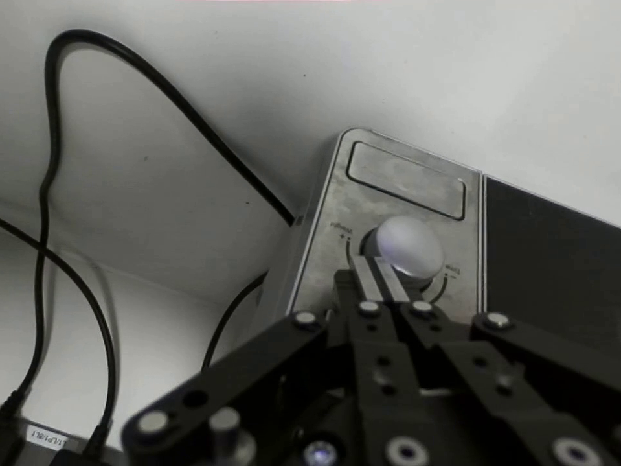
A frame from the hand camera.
1. what is distance between the round silver knob @ (x=410, y=247) and the door @ (x=581, y=259)
[A] 10.3cm
[B] 6.4cm
A
2. What distance is the round silver knob from the camera at?
[A] 4.5cm
[B] 8.9cm
[C] 2.2cm
[D] 17.9cm
D
3. Please report the distance between the lens and the rectangular button.
[A] 13.8cm
[B] 21.7cm
[C] 8.8cm
B
4. Whats the length of the rectangular button
[A] 12.1cm
[B] 6.1cm
B
5. how far away is the door from the camera in this shot
[A] 13.0cm
[B] 21.8cm
B
